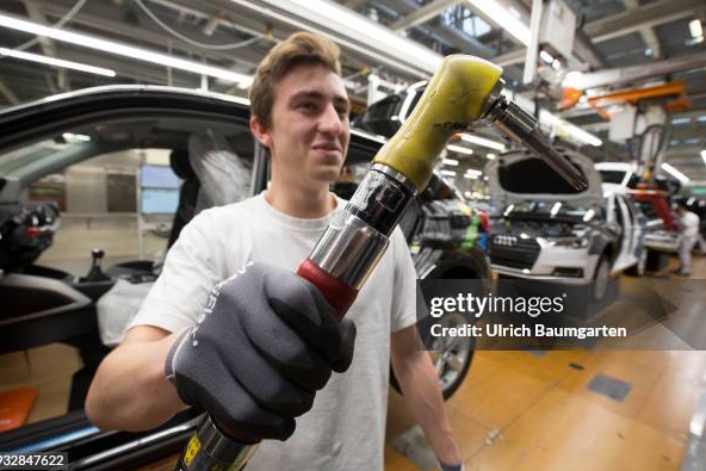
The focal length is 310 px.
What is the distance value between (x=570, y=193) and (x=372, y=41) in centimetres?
348

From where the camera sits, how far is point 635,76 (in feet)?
9.44

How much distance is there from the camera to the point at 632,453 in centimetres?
168

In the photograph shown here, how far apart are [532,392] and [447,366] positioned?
74 cm

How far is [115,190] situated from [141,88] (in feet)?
27.3

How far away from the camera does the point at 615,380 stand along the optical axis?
2.40 meters

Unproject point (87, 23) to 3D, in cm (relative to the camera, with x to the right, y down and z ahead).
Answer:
(-317, -253, 370)

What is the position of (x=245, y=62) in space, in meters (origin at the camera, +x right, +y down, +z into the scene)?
(-1.65, -2.63, 4.74)

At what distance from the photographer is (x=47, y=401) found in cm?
164

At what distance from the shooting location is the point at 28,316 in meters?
1.64

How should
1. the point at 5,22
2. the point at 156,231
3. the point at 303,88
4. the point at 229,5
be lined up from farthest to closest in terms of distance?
the point at 156,231 → the point at 5,22 → the point at 229,5 → the point at 303,88

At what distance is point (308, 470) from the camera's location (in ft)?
2.39

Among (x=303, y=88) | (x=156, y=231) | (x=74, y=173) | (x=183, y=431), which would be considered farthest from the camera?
(x=74, y=173)

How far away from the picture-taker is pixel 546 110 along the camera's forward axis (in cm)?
252

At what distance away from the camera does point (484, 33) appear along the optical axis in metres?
2.28

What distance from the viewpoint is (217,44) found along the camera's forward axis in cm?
471

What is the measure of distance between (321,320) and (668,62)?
395 centimetres

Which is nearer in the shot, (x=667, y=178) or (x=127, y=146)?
(x=127, y=146)

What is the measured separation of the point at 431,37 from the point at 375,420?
3.22m

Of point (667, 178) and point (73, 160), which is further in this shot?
point (667, 178)

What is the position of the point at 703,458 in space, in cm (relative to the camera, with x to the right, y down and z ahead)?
(126, 80, 115)

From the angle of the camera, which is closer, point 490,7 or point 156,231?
point 490,7

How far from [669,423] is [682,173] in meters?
2.67
